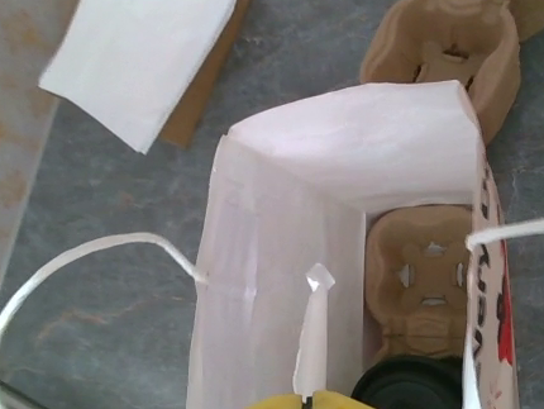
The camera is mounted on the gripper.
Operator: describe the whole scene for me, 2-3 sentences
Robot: An open white paper bag with rope-like handles stands on a grey, stone-look surface, with a molded brown cup carrier and a round black object inside. Another brown carrier sits behind it at the top right, and white and brown flat sheets lie at the top left. Yellow gripper tips show at the bottom edge.
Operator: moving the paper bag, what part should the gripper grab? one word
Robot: Handles
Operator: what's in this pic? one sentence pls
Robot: A view down into an open white paper bag holding a brown molded drink carrier and a round black item, on a grey surface with another carrier and some flat sheets nearby.
Operator: What's the additional depth of point column 325, row 199 compared with point column 205, row 242?
Robot: 11.0 cm
